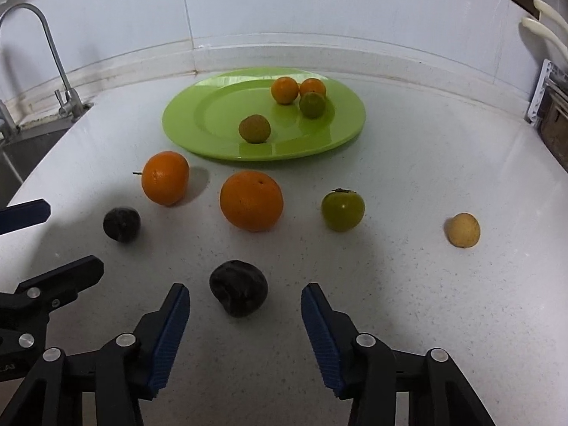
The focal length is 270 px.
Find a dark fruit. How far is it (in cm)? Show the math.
Location: (237, 283)
Opposite edges: (223, 264), (256, 309)
Size in the image = sqrt((256 - 223)^2 + (309 - 264)^2) = 56 px
Real size: about 2.9 cm
Depth = focal length * real size / size in the image = 270 * 2.9 / 56 = 14.0 cm
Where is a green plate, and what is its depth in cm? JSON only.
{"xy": [201, 119], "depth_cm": 27.3}
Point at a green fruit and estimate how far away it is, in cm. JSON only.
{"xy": [342, 208], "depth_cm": 15.8}
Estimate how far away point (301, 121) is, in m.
0.257
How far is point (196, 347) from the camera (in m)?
0.131
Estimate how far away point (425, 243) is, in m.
0.157
